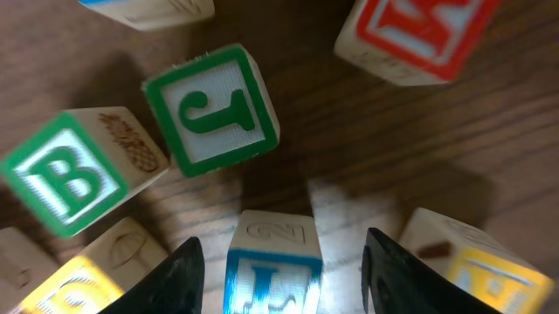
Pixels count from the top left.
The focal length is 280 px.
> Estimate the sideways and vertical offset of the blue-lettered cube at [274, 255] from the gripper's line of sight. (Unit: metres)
left: 0.000 m; up: 0.007 m
